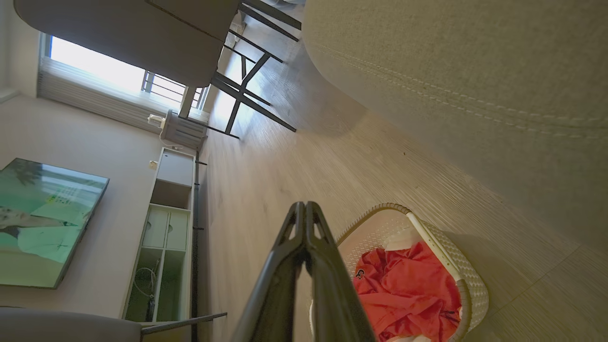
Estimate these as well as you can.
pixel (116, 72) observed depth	3.108 meters
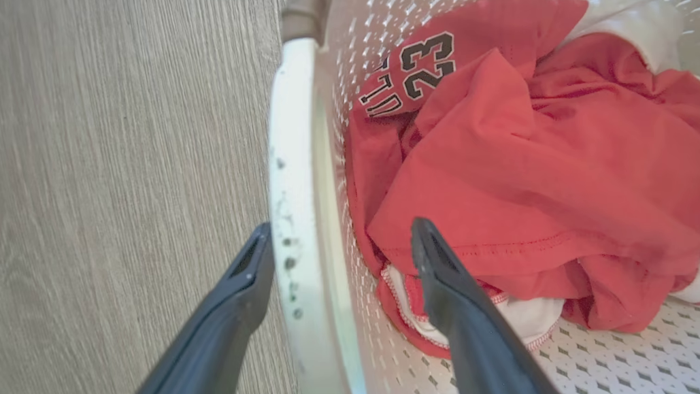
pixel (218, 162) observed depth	0.230 meters
